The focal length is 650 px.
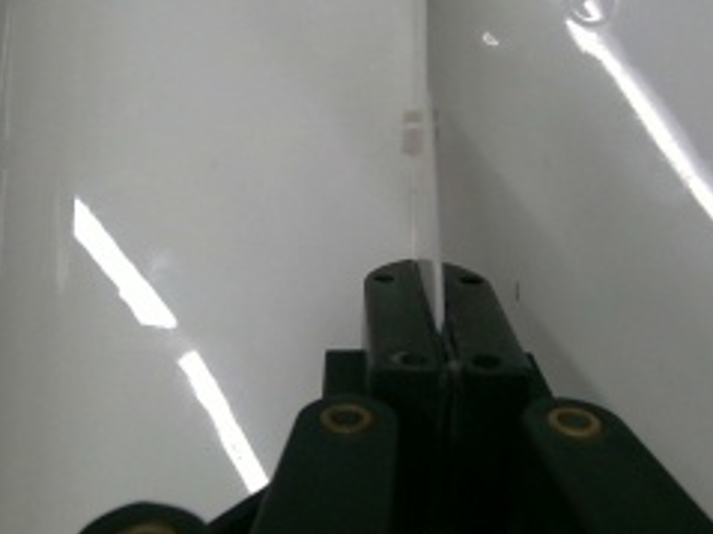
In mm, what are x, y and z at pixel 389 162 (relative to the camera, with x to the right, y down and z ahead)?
(9, -27, 170)

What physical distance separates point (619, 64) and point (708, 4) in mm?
28

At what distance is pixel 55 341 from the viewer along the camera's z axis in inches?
6.80

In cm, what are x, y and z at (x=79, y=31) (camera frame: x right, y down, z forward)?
(-7.8, -6.6, 18.1)

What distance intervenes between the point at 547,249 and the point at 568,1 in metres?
0.07

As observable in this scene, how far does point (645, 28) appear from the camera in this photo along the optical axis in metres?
0.17

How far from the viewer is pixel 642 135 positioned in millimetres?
166

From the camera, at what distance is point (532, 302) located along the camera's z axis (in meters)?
0.17

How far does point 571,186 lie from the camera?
16.7cm

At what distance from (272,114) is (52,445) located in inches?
4.14

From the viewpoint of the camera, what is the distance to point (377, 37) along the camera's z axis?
17.3 centimetres

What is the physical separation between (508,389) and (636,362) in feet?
0.32

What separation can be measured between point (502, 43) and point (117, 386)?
13.6 centimetres

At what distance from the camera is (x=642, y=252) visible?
164 mm

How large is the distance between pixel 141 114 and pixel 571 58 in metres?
0.12

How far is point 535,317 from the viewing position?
0.17 meters

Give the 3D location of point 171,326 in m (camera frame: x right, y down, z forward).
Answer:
(-0.049, 0.016, 0.171)

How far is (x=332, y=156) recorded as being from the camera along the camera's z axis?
17.2cm
